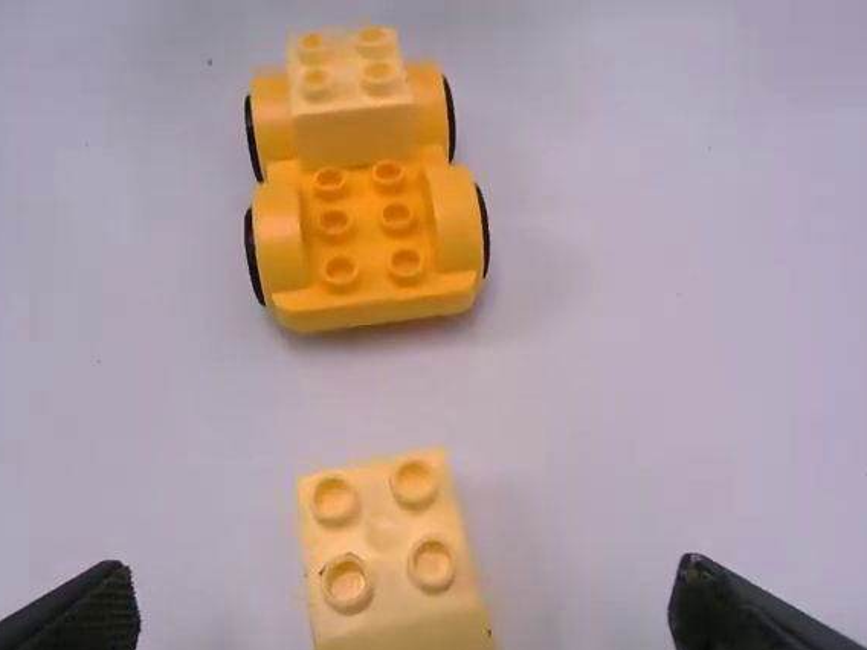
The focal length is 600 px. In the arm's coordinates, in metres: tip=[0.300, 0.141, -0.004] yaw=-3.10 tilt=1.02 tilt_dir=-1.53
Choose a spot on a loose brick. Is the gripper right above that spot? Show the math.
Loose brick: pixel (391, 588)
Spot straight below the gripper: (402, 612)
Error right in the image ~ -0.002 m
Error up in the image ~ 0.004 m
Image right, in the arm's axes = (cos(yaw), sin(yaw)) = (cos(-3.10), sin(-3.10)) = (-0.999, -0.042)
Image up, in the arm's axes = (-sin(yaw), cos(yaw)) = (0.042, -0.999)
Move = error right * image right + error up * image up = -0.002 * (-0.999, -0.042) + 0.004 * (0.042, -0.999) = (0.002, -0.004) m
Goal = tip + move = (0.300, 0.141) + (0.002, -0.004) = (0.302, 0.137) m
Length of the move = sqrt(0.002**2 + (-0.004)**2) = 0.004 m
Lined up (within 0.02 m)? 0.004 < 0.02, so yes
